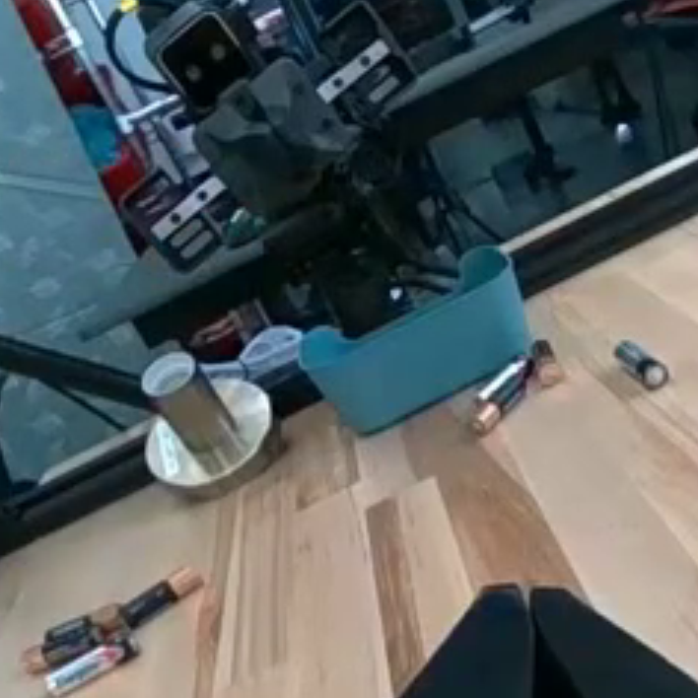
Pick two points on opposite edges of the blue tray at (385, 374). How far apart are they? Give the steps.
Physical size ≈ 13.9 cm
Edges: (323, 392), (518, 292)
Size in the image = √((518 − 323)² + (392 − 292)²) = 219 px
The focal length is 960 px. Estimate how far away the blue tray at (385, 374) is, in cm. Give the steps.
Distance from the camera = focal length × physical size ÷ size in the image = 960 × 13.9 ÷ 219 = 60.9 cm
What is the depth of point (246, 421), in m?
0.675
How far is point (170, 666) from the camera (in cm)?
48.5
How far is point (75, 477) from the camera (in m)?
0.789
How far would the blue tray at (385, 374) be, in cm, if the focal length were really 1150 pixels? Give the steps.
Distance from the camera = focal length × physical size ÷ size in the image = 1150 × 13.9 ÷ 219 = 73.0 cm
